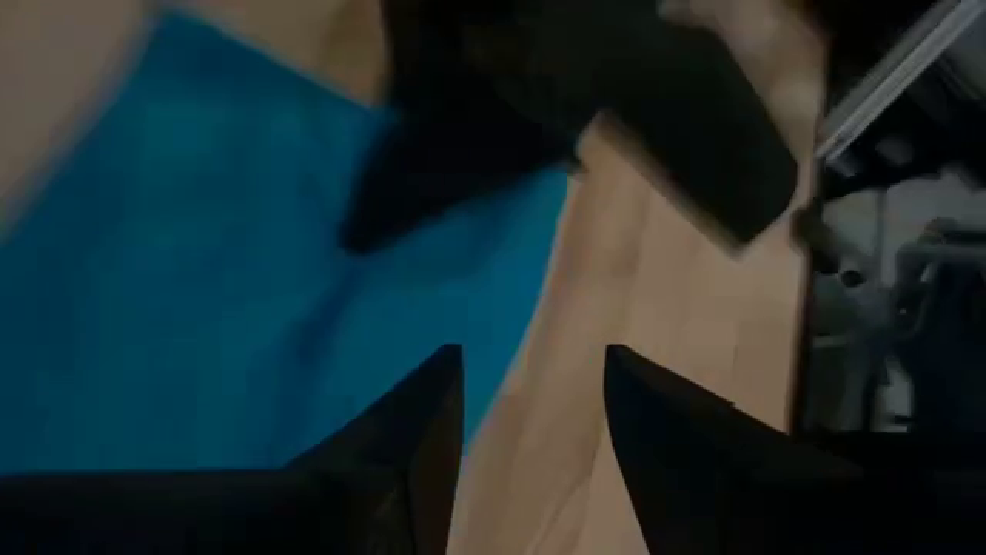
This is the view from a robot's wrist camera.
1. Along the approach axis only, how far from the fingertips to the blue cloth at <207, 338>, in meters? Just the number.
0.057
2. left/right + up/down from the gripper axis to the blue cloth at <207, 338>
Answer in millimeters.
left: 110; down: 21
